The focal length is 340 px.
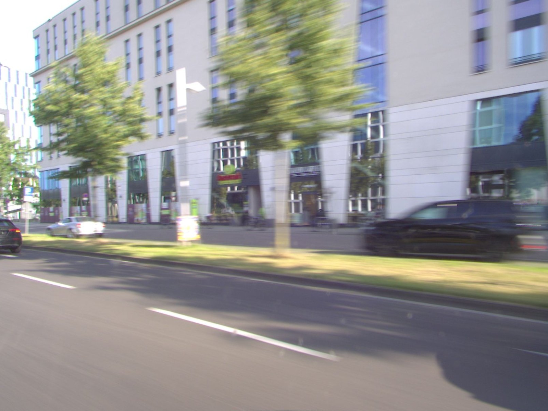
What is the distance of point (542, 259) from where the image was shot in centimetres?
937

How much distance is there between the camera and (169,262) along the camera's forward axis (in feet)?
33.2

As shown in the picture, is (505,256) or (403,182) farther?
(403,182)

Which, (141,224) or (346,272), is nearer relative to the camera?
(346,272)

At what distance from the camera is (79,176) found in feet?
54.2

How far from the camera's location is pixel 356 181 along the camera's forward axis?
82.9ft

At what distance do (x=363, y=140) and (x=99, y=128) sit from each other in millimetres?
19342

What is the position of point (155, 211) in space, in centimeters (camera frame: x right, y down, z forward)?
(-1165, 57, 3347)

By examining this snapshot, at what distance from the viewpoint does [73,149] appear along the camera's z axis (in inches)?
582

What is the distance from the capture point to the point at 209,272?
8.95 m

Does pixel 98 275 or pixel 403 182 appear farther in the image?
pixel 403 182

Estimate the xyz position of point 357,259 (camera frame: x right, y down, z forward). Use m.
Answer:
(2.25, 1.40, 8.99)

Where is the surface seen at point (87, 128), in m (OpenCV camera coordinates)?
(-7.38, -2.93, 13.65)

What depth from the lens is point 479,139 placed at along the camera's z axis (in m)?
18.2

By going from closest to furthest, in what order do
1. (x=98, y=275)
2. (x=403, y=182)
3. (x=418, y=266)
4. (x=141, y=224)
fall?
1. (x=418, y=266)
2. (x=98, y=275)
3. (x=403, y=182)
4. (x=141, y=224)

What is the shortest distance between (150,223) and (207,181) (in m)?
8.95

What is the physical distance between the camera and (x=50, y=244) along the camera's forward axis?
15.2 m

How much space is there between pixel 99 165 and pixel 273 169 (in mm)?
12619

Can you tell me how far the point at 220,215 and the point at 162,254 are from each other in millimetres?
21024

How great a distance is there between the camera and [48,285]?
287 inches

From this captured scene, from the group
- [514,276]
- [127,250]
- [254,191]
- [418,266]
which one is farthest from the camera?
[254,191]

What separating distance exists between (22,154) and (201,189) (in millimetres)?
12632

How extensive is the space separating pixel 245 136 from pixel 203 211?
64.0ft
